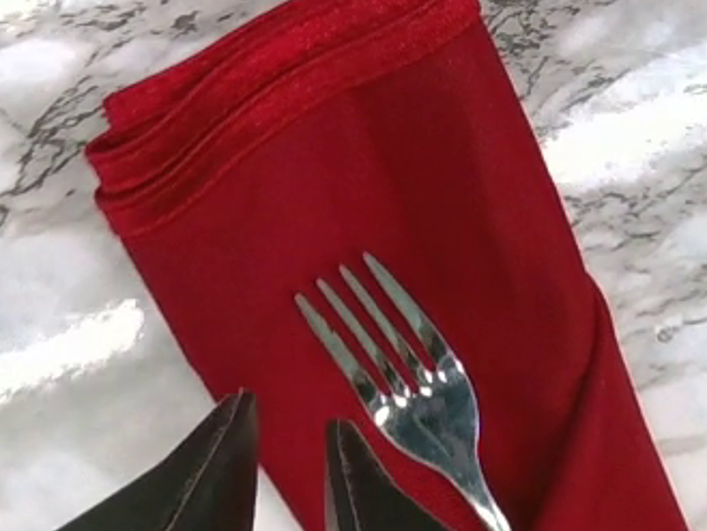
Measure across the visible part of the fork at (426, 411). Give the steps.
Real size ≈ 2.2 cm
Edge pixels: (389, 437), (469, 383)
Apparent size = √((469 − 389)² + (437 − 383)²) = 97 px
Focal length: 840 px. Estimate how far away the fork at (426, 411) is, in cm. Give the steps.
Distance from the camera = focal length × real size / apparent size = 840 × 2.2 / 97 = 19.1 cm
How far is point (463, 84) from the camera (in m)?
0.163
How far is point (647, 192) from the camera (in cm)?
18.1
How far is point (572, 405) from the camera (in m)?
0.193
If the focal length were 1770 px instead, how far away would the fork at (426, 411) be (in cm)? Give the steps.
Distance from the camera = focal length × real size / apparent size = 1770 × 2.2 / 97 = 40.1 cm
